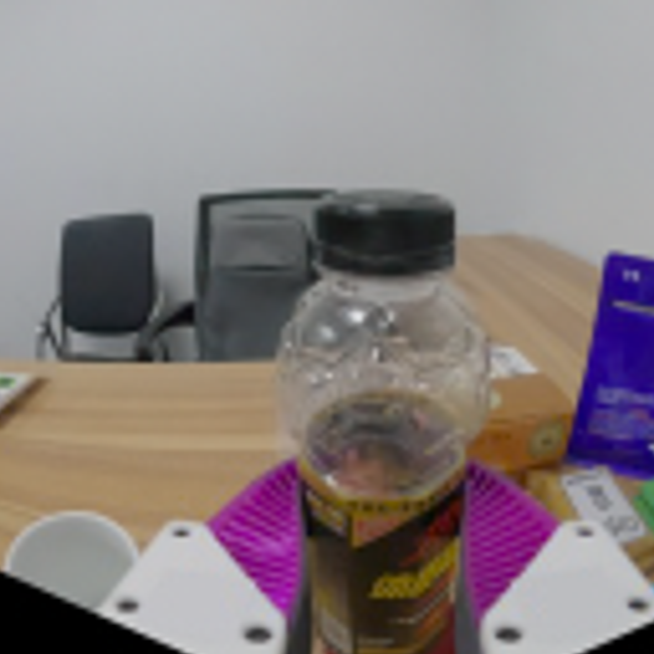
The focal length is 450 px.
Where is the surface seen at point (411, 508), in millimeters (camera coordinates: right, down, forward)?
(20, 47, 106)

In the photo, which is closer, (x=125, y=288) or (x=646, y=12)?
(x=646, y=12)

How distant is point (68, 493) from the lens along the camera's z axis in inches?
13.39

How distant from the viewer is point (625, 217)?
0.86 metres

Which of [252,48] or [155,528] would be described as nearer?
[155,528]

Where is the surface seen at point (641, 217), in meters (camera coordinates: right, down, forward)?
(0.702, -0.238, 0.802)

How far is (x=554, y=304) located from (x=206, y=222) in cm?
94.8

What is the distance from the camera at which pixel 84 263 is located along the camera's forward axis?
1.36 metres

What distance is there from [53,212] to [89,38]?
71.6 cm

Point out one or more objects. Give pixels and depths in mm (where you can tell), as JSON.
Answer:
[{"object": "white cup", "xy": [68, 554], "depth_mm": 203}, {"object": "clear plastic bottle", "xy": [380, 411]}, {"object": "wooden table", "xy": [120, 452], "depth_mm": 406}]

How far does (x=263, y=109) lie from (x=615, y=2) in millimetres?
1206

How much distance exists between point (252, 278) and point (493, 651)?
110.8cm

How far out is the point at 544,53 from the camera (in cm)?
105.6

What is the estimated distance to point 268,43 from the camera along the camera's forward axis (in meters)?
1.36

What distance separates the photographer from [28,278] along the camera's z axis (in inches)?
64.03

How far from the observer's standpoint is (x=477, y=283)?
87.7cm

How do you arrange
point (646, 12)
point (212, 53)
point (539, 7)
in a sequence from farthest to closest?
1. point (212, 53)
2. point (539, 7)
3. point (646, 12)

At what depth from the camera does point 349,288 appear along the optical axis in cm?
10.0
